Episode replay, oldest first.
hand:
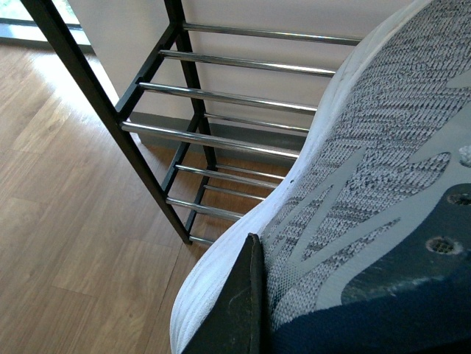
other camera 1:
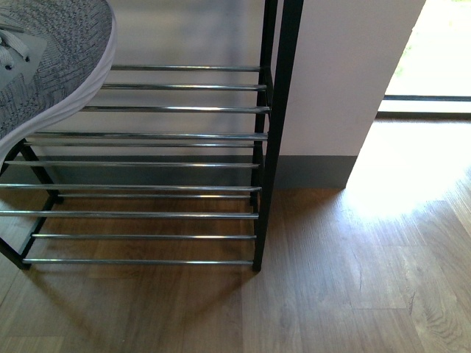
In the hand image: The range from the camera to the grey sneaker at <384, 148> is 8.8 centimetres.
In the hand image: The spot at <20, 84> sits 108.9 centimetres from the camera.
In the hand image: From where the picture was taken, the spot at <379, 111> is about 10.2 centimetres away.
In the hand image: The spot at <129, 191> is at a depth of 79.9 centimetres.
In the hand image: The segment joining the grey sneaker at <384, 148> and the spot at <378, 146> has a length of 0.2 centimetres.
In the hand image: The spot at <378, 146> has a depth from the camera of 9.0 centimetres.
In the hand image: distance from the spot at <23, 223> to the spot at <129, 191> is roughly 28.9 centimetres
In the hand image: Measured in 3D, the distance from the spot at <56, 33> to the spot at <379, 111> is 33.1 centimetres.
